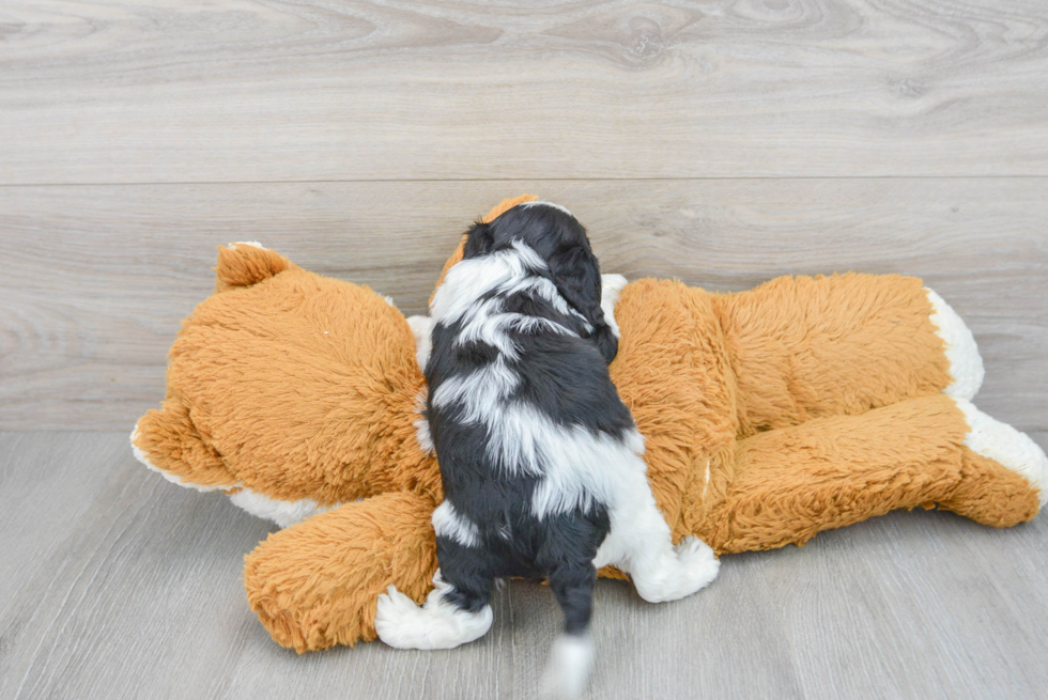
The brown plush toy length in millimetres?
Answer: 600 mm
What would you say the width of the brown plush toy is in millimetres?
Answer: 257 mm
